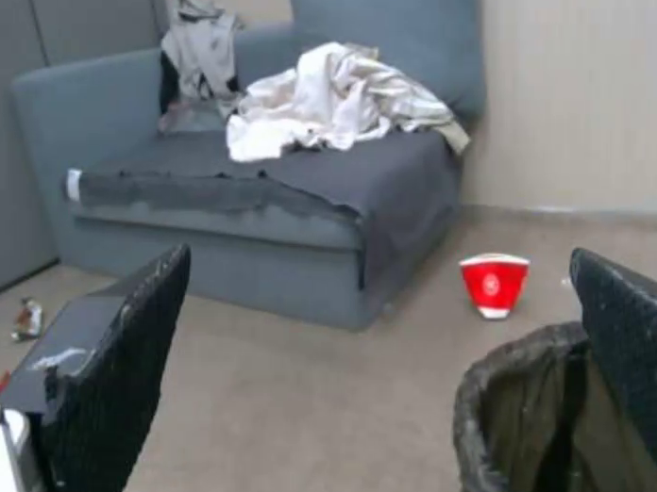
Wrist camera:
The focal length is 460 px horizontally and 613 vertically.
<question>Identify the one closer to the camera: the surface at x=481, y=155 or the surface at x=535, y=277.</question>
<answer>surface at x=535, y=277</answer>
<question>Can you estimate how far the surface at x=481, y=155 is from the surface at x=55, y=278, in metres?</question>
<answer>1.59</answer>
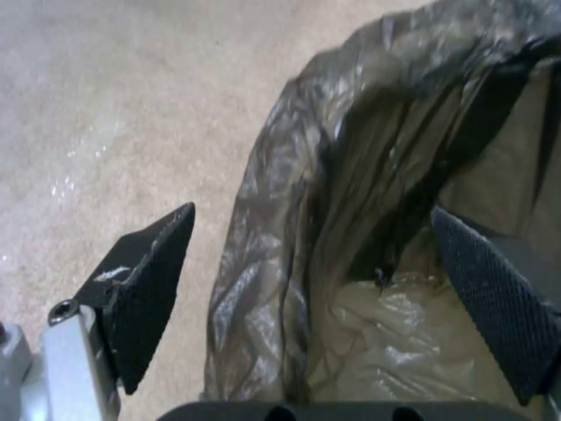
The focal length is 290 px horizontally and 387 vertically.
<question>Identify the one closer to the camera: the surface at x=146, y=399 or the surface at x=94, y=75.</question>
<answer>surface at x=146, y=399</answer>
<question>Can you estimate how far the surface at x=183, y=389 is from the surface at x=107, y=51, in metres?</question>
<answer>0.43</answer>
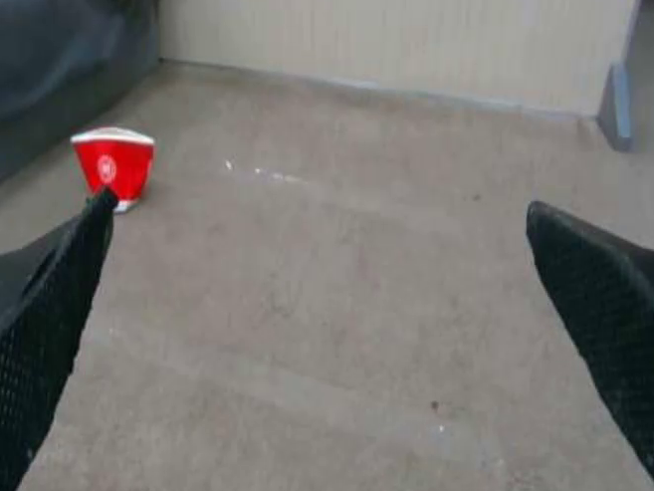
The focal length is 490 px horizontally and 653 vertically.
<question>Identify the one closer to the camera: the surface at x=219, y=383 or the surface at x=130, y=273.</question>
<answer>surface at x=219, y=383</answer>
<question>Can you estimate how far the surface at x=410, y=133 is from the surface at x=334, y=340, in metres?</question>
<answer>0.56</answer>
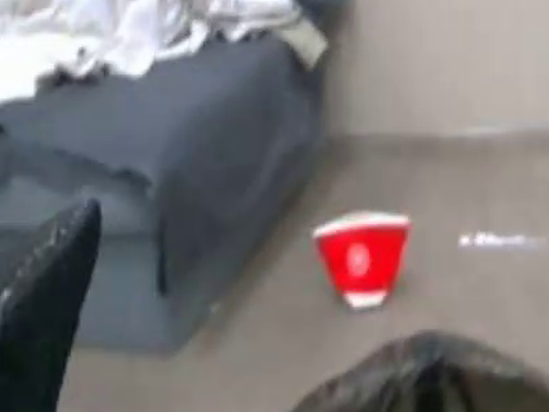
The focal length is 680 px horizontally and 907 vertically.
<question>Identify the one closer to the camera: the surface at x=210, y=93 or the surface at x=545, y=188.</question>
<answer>surface at x=210, y=93</answer>
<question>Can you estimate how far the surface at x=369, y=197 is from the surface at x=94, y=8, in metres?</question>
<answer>0.60</answer>
